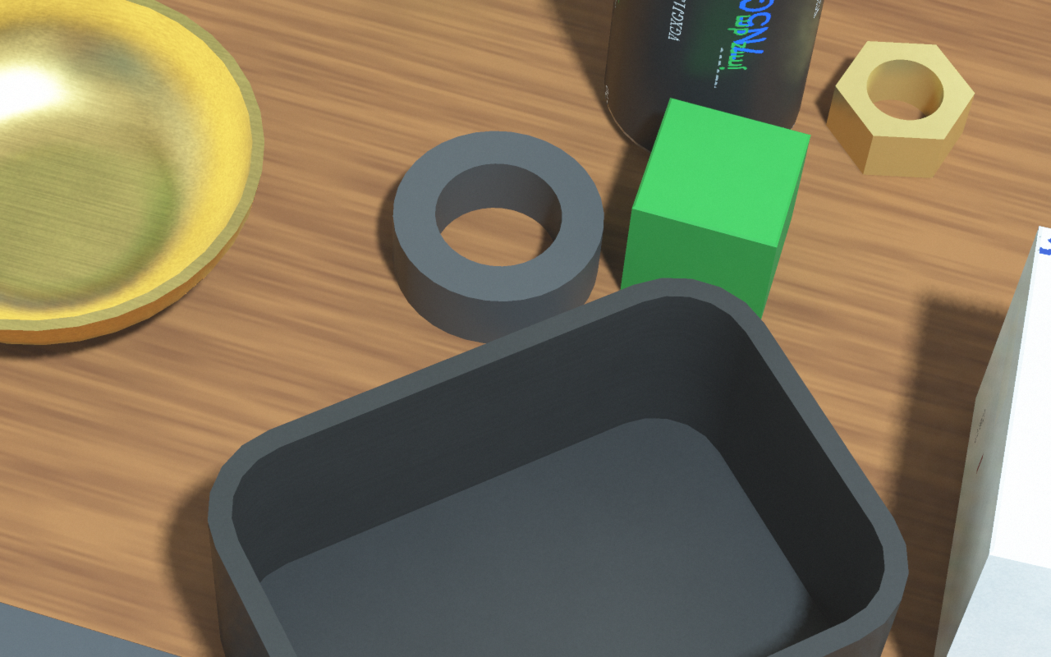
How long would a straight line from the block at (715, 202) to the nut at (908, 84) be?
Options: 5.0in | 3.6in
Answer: 3.6in
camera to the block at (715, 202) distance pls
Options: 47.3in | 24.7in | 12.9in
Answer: 24.7in
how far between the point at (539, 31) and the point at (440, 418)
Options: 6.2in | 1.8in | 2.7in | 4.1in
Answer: 6.2in
